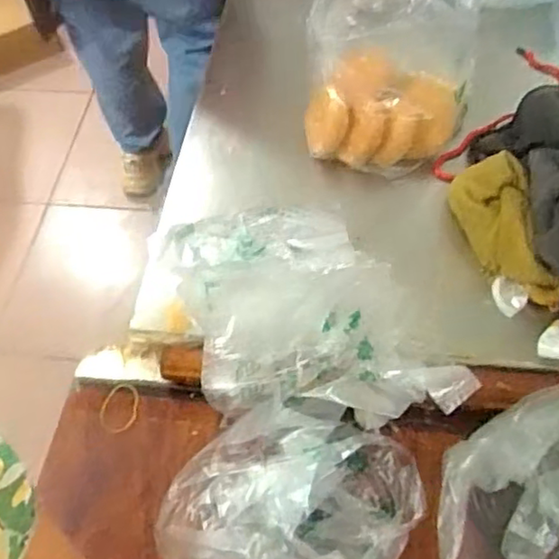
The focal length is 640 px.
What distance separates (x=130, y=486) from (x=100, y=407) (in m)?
0.079

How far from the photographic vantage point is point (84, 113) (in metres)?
1.658

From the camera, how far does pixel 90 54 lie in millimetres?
1286

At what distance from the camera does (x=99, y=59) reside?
1.296 metres

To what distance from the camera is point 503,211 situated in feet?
1.804

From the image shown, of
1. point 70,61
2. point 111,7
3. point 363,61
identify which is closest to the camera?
point 363,61

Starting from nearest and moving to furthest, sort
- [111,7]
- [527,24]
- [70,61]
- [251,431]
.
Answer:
[251,431]
[527,24]
[111,7]
[70,61]

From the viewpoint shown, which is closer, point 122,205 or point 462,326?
point 462,326

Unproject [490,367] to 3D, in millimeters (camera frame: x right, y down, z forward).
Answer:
(179, 75, 540)

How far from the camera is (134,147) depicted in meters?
1.449

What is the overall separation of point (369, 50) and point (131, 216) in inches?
40.03

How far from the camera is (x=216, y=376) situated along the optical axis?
19.35 inches

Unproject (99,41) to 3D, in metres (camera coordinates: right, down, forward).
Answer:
(-0.357, -0.472, 1.261)

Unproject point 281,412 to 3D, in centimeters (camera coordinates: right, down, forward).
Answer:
(0.2, 10.5, 50.8)

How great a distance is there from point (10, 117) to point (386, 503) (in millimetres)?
1560

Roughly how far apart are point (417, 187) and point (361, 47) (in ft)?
0.492

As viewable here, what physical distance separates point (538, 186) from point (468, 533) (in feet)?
0.950

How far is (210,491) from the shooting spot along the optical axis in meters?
0.499

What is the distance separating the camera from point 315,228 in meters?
0.547

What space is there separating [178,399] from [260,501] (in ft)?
0.470

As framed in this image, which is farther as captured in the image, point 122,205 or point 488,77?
point 122,205

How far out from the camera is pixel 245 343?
0.499 m

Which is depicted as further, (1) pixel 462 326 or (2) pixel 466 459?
(1) pixel 462 326
